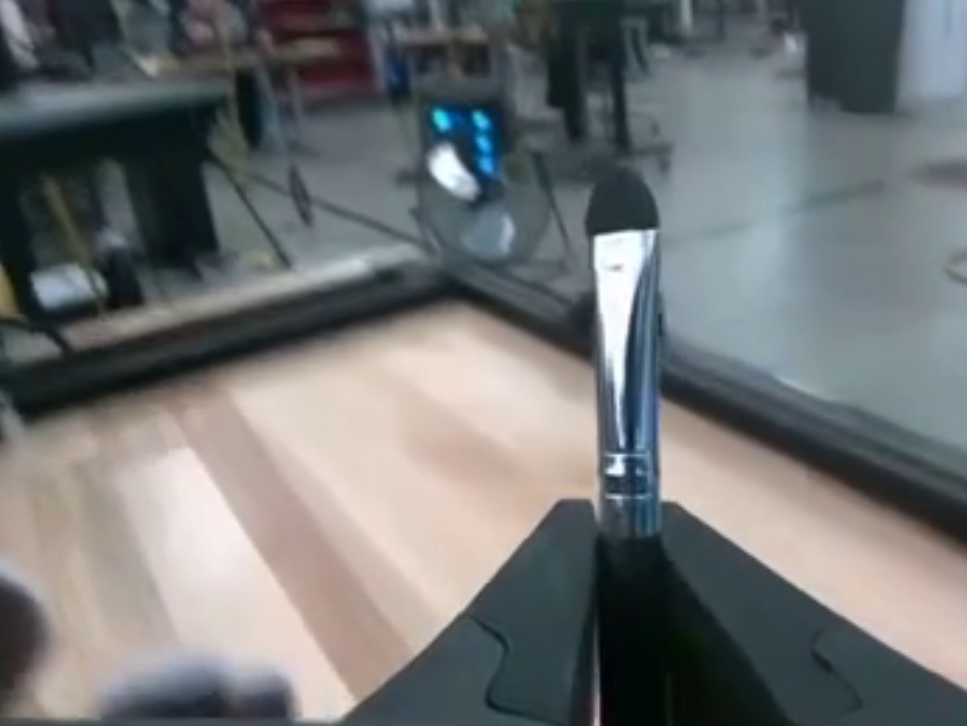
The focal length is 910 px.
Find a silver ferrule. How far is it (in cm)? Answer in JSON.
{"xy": [623, 253], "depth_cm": 9.6}
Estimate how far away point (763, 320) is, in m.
2.89
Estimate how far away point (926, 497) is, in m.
0.37
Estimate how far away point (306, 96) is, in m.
5.16
